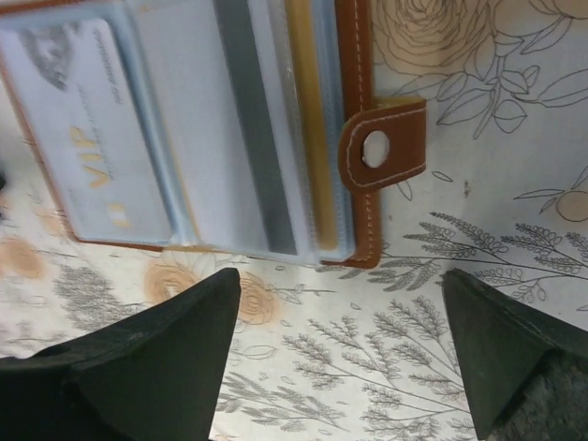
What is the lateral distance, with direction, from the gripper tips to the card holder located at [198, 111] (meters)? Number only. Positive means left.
0.049

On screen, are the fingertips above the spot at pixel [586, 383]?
yes

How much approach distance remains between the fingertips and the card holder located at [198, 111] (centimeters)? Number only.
3.7

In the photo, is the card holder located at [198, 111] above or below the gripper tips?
above

